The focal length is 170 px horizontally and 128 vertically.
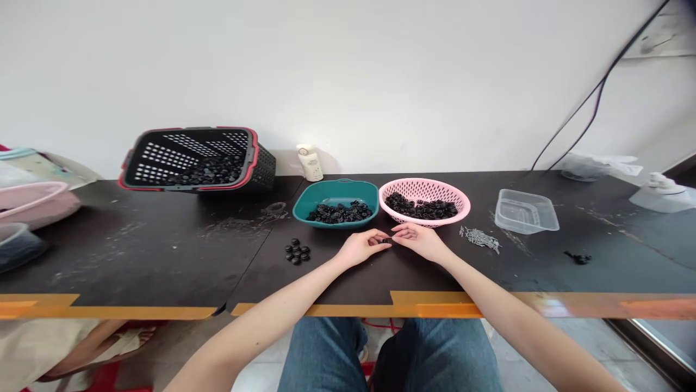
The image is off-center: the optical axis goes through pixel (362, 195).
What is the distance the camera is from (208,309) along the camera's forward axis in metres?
0.31

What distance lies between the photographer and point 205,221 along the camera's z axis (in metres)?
0.52

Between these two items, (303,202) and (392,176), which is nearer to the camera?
(303,202)

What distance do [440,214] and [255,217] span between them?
52.9cm

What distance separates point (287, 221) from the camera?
1.653 feet

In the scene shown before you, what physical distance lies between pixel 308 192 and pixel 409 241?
0.33 meters

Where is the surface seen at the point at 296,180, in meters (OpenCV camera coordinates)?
(-0.269, -0.083, 0.696)

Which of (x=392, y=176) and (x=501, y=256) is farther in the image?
(x=392, y=176)

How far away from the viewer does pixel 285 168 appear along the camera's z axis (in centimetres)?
68.1

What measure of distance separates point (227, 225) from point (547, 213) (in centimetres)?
87.4

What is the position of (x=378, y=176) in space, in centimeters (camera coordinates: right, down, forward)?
(6.4, -10.8, 72.7)

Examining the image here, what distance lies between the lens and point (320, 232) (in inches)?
19.53

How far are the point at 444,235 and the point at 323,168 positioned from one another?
1.772ft

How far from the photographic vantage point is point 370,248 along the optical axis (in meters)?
0.36

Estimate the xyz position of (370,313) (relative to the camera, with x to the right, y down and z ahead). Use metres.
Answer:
(0.012, 0.273, 0.302)

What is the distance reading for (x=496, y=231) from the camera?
451mm

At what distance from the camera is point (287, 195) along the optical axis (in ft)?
2.06

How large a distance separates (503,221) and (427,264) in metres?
0.28

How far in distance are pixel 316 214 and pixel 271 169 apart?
0.31m

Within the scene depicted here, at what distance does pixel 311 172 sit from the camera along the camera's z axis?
0.65m
